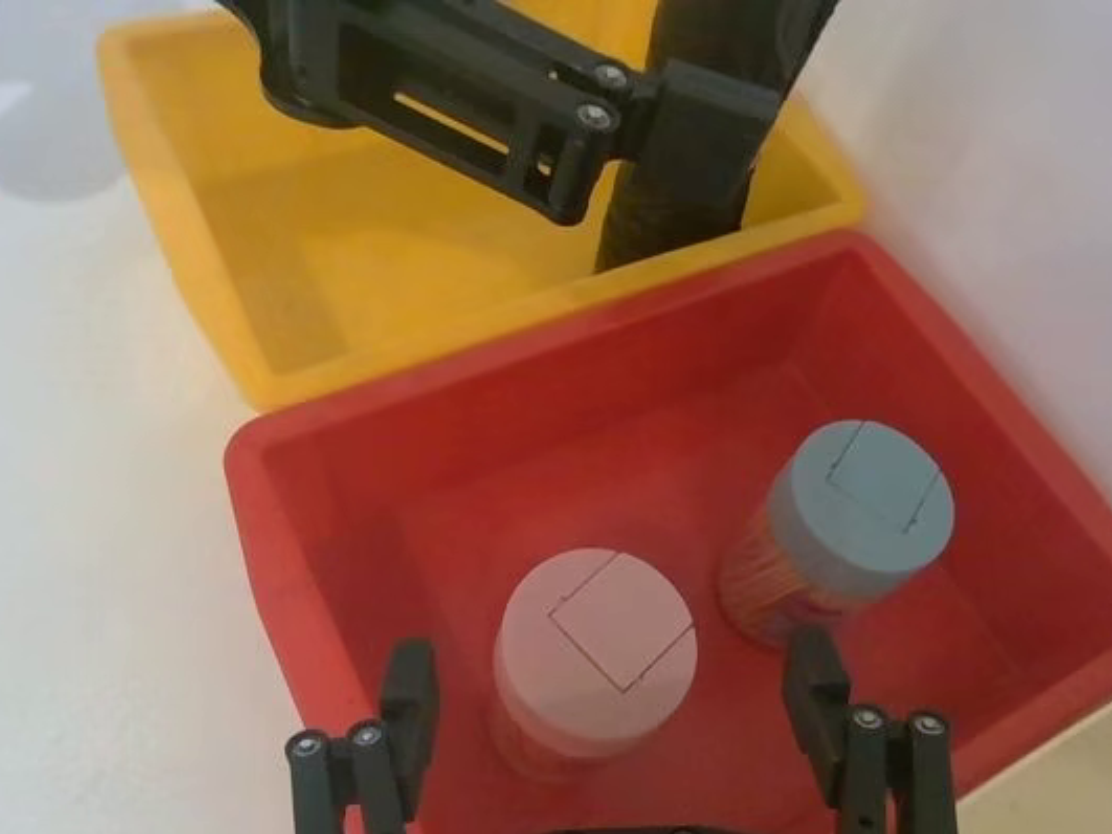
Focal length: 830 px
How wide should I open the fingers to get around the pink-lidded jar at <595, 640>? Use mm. Around 48 mm.
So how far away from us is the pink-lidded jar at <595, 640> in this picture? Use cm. Around 20.2 cm.
